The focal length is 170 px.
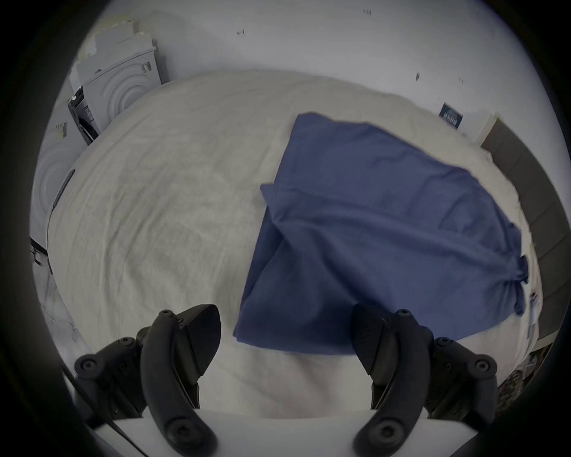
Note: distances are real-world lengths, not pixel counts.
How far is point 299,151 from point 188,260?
18.7 cm

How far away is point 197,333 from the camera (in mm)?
71

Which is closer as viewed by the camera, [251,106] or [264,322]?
[264,322]

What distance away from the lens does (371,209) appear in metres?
0.175

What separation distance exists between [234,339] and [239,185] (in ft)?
0.507

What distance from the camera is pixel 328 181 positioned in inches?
7.48

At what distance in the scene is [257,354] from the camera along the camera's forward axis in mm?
105

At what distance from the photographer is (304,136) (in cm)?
23.1

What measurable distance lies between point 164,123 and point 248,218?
360 millimetres

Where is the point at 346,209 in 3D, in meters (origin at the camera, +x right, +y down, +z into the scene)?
(0.065, -0.021, 0.172)

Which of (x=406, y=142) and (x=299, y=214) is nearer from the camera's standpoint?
(x=299, y=214)

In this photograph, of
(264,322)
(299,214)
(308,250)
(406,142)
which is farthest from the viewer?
(406,142)

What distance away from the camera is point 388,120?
31.3 cm

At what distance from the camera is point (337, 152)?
21.8 centimetres

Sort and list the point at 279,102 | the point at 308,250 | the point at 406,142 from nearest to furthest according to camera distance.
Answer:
the point at 308,250 < the point at 406,142 < the point at 279,102

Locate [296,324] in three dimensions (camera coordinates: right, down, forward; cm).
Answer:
(0.8, 7.1, 11.3)

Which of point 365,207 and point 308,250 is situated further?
point 365,207

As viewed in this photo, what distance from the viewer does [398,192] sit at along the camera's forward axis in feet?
0.627

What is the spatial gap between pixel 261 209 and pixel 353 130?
0.749 feet

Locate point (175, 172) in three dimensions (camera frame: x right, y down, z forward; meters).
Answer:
(-0.154, -0.079, 0.194)

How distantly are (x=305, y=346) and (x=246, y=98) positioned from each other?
0.466 m

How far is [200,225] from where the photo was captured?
0.511 feet

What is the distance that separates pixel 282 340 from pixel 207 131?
31.5cm
